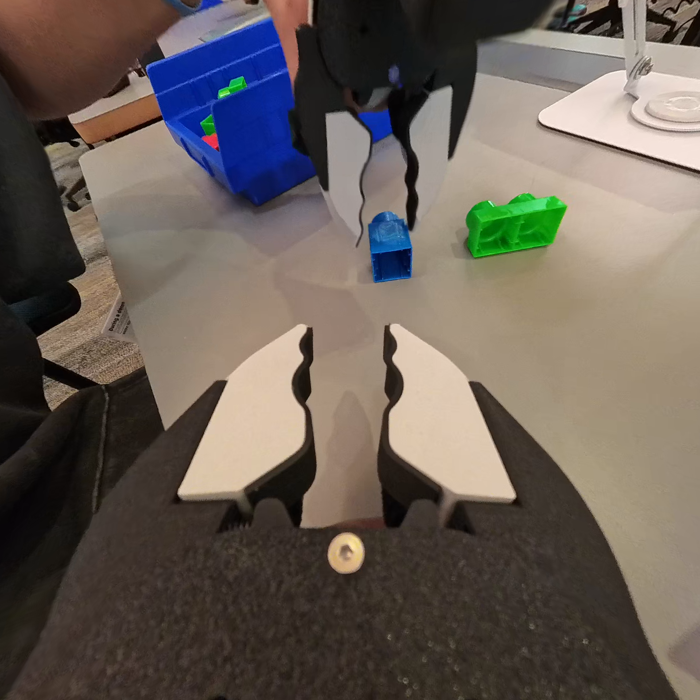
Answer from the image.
Is the grey table at (530, 360) nearer the camera than the blue bin at (234, 128), or is it the reverse?
the grey table
How far does the grey table at (530, 360) sit from the blue bin at (234, 128) in centimeters? No need to be exact.
roughly 32 centimetres
Of the spot at pixel (333, 239) and the spot at pixel (146, 117), which has the smaller depth?
the spot at pixel (333, 239)
Tell me how far into the scene the spot at pixel (239, 297) sits, measured from the camera. [centimeters] No need to be exact.
roughly 27 centimetres
